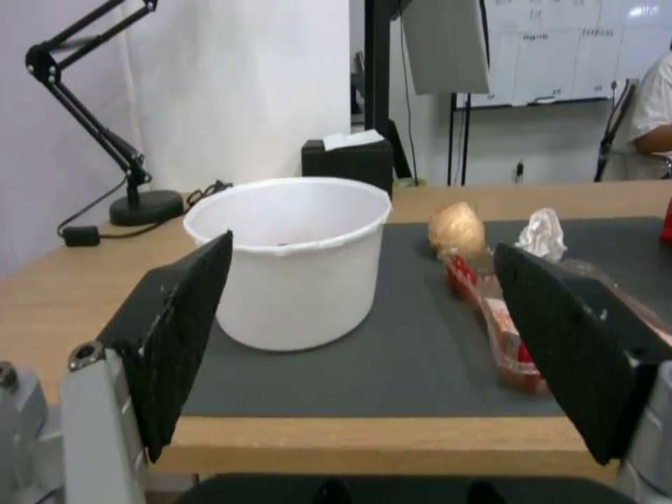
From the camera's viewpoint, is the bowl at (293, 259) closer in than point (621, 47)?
yes
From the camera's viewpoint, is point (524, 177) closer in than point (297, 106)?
no
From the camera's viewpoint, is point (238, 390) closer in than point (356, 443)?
no
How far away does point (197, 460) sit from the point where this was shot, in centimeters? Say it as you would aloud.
twenty-seven centimetres
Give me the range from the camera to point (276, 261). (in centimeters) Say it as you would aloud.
thirty centimetres
